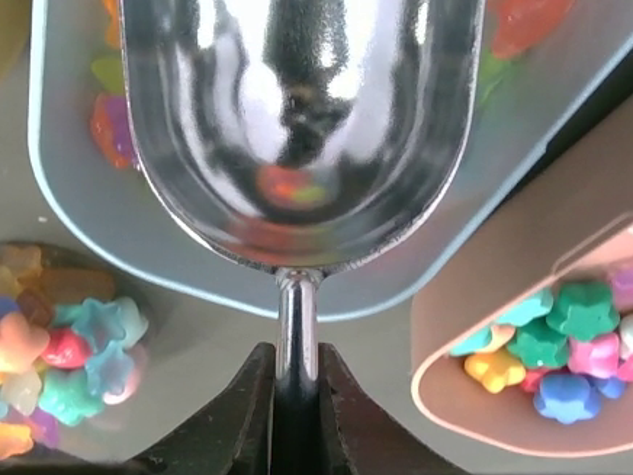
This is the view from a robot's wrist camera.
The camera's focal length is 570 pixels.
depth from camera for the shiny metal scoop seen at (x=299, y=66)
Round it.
~4 inches

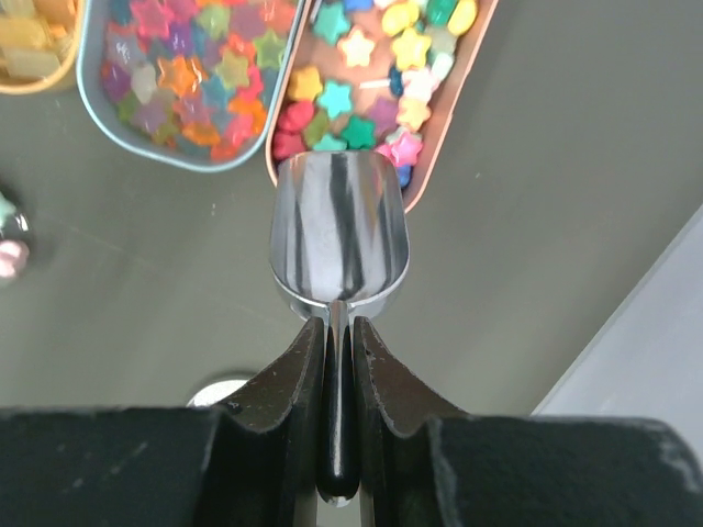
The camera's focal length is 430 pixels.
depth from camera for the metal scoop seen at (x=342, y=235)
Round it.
~6 inches

